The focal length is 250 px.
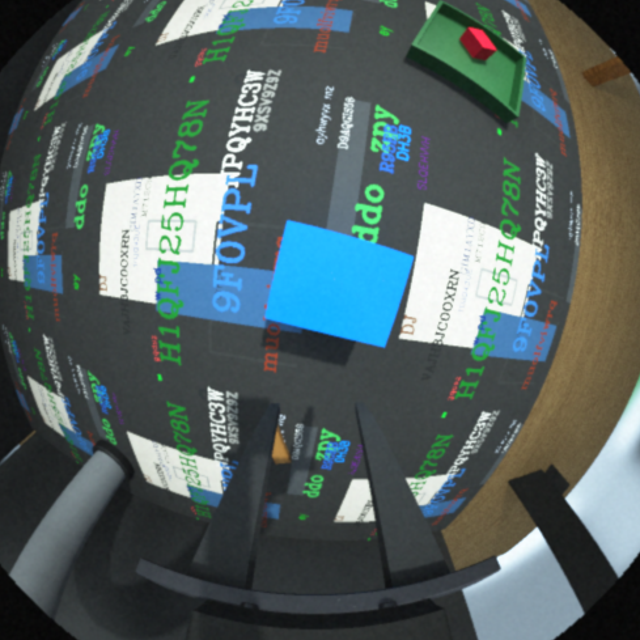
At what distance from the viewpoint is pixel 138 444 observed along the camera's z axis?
27.6 cm

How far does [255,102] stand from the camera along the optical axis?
165 millimetres

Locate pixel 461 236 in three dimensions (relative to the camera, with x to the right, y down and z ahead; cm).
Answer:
(13.6, -8.0, 20.4)

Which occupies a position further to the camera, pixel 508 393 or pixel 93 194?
pixel 508 393

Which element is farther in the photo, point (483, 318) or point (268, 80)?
point (483, 318)

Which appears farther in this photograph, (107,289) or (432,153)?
(107,289)

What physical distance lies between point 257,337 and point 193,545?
1.514 ft

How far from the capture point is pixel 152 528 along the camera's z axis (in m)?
0.29

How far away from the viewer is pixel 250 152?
0.593ft

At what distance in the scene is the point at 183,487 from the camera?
0.988 ft

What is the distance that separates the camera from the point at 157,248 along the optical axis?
7.94 inches

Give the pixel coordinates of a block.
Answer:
[337, 284]

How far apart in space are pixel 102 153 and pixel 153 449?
15.96 inches

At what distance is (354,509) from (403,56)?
0.60 meters

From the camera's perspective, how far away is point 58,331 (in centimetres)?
22.4

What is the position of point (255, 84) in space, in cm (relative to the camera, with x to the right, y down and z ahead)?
(-6.1, -22.8, 15.8)

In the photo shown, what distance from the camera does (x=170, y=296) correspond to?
21.6 cm

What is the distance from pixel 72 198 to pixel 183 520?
0.59 meters
